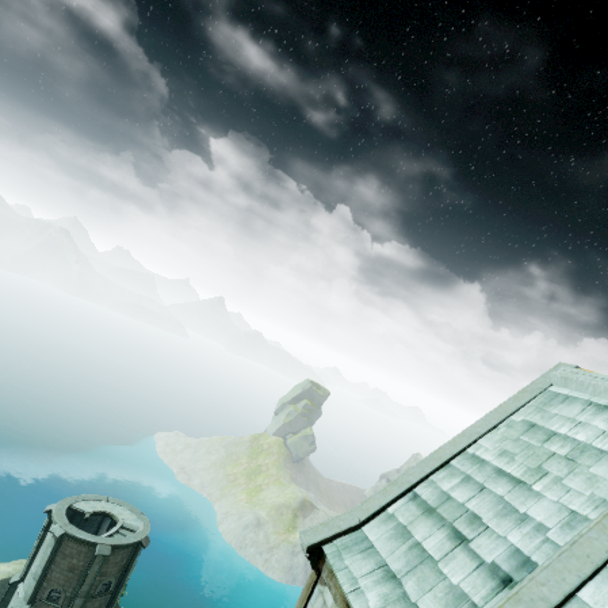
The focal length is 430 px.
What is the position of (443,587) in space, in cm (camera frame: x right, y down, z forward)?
(224, 455, 626)

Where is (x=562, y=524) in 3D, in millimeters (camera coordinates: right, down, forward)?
(4139, 3542, 6141)

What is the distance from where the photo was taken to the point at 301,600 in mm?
8678

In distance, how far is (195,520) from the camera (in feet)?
242

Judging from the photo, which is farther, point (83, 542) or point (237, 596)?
point (237, 596)

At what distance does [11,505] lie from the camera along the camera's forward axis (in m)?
67.3

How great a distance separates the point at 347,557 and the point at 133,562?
103 feet

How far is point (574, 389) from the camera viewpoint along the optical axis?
907cm

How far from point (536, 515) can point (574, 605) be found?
5.56ft

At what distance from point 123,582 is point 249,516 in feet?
131

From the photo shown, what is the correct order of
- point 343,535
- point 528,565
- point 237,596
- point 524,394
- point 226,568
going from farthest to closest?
point 226,568, point 237,596, point 524,394, point 343,535, point 528,565

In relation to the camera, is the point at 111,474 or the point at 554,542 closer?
the point at 554,542

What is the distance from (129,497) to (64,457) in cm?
1553

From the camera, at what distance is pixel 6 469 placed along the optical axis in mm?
72685

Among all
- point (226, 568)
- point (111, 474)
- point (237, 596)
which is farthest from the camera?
point (111, 474)

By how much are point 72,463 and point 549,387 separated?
8888 centimetres

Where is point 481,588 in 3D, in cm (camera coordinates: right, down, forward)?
(271, 435, 590)

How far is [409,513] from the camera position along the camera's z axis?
819 centimetres

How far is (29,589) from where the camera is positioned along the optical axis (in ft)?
98.3

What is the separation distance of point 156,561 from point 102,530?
33.2m

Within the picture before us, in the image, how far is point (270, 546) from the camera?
6450 centimetres

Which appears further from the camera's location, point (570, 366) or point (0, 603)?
point (0, 603)

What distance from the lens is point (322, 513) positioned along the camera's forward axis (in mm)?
74265
